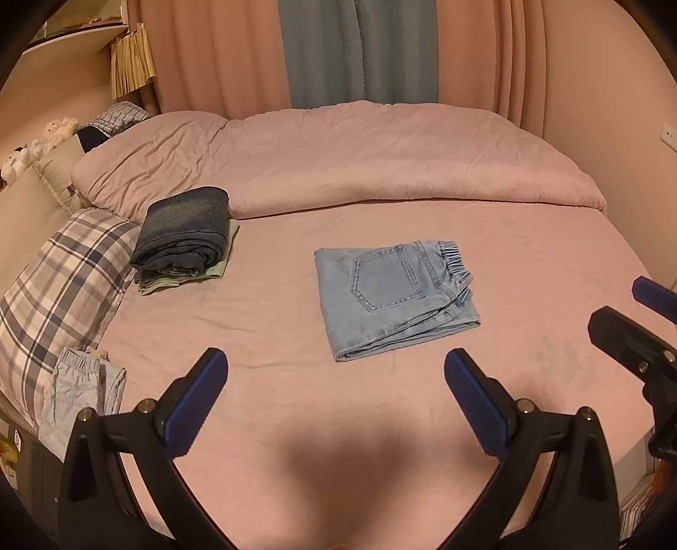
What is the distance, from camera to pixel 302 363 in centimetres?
34.3

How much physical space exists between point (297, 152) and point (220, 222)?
350mm

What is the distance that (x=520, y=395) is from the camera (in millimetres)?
258

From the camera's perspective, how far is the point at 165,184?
592mm

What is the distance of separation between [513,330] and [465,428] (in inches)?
6.78

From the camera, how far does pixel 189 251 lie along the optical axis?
1.390 feet

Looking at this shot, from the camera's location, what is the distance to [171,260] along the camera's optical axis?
0.41m

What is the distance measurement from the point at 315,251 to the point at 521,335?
1.241 ft

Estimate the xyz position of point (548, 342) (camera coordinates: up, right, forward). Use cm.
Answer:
(-9.7, 33.8, 29.9)

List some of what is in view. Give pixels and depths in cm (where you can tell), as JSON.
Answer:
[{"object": "pale garment", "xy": [80, 393]}, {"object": "rumpled pink duvet", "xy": [338, 160], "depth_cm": 60.6}, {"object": "plaid pillow", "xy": [64, 287]}]

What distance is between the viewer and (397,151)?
627mm

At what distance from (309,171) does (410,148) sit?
302 millimetres

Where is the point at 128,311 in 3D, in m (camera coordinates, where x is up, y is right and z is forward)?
(-0.065, -0.435, 0.421)

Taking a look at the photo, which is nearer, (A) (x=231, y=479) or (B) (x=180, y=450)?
(B) (x=180, y=450)

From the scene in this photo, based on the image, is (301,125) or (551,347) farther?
(301,125)

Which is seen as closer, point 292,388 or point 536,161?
point 292,388

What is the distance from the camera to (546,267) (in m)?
0.40

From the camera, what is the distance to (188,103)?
894 millimetres
